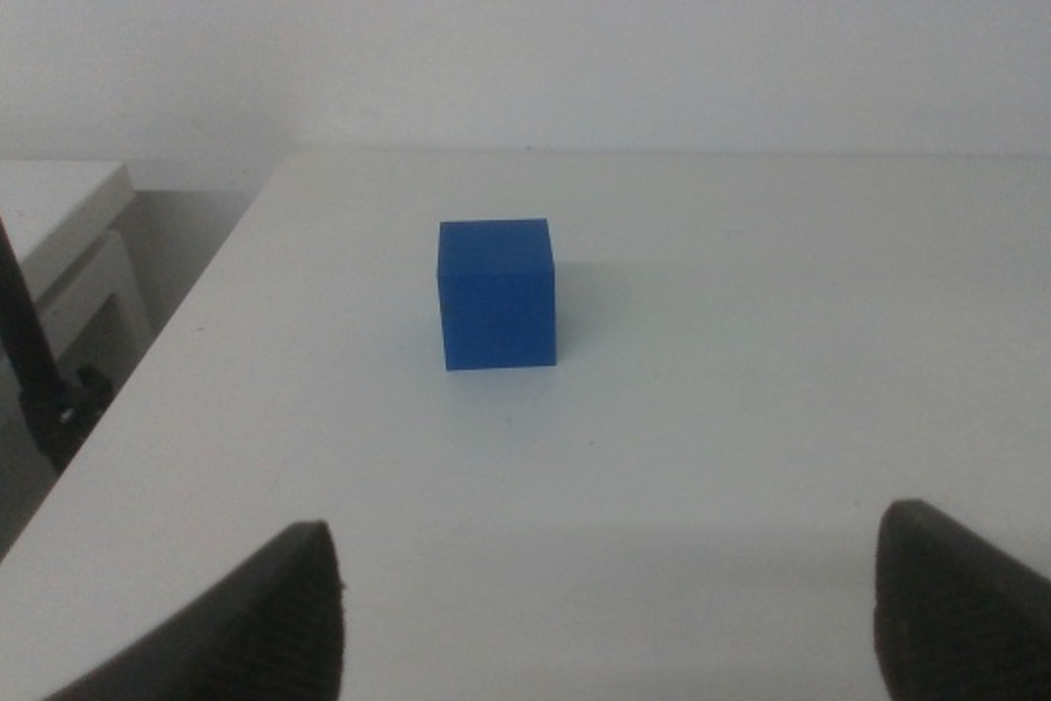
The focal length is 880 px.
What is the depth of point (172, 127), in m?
0.62
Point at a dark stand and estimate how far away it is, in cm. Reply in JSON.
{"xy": [12, 310], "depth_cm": 43.2}
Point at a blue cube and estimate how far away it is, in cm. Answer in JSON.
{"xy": [499, 293], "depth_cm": 37.9}
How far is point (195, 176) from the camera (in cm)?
64.5
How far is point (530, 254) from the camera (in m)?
0.39
